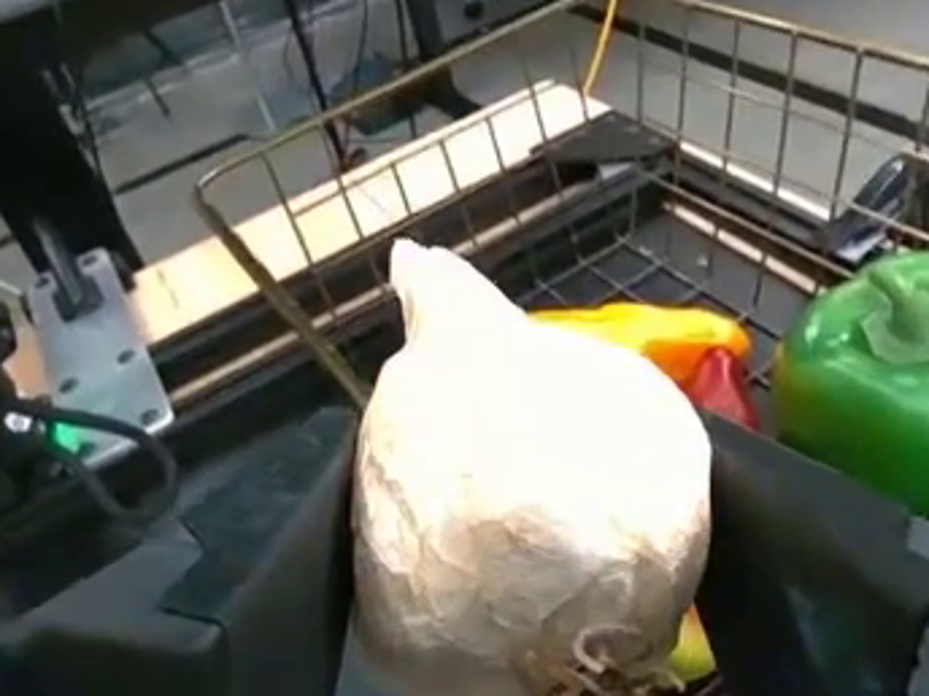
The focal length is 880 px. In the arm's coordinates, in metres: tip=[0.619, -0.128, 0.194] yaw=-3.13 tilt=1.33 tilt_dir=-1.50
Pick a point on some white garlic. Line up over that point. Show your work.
White garlic: at (525, 495)
Going straight down, the gripper lands at: (529, 444)
Gap right in the picture ≈ 0.000 m
Gap up in the picture ≈ -0.021 m
Picture right, in the arm's axes = (cos(yaw), sin(yaw)) = (cos(-3.13), sin(-3.13)) = (-1.000, -0.012)
Picture up, in the arm's axes = (-sin(yaw), cos(yaw)) = (0.012, -1.000)
Move = gap right * picture right + gap up * picture up = 0.000 * (-1.000, -0.012) + (-0.021) * (0.012, -1.000) = (0.000, 0.021) m
Goal = tip + move = (0.619, -0.128) + (0.000, 0.021) = (0.619, -0.107) m
Distance to move = sqrt(0.000^2 + 0.021^2) = 0.021 m
Lined up before moving (within 0.02 m)? 0.021 >= 0.02, so no
